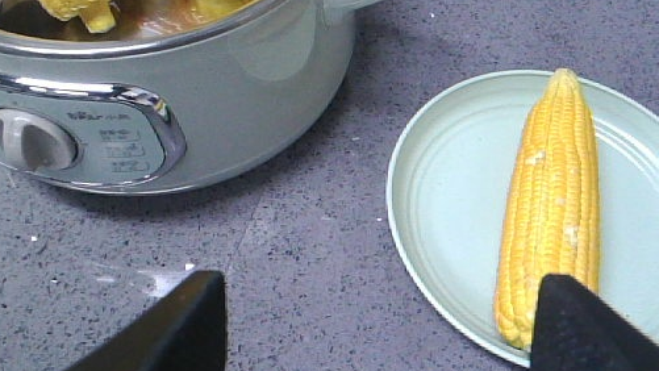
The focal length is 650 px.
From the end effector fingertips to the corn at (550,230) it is 23.7 centimeters.
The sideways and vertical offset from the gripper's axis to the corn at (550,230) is 8.8 centimeters right and 8.6 centimeters down.
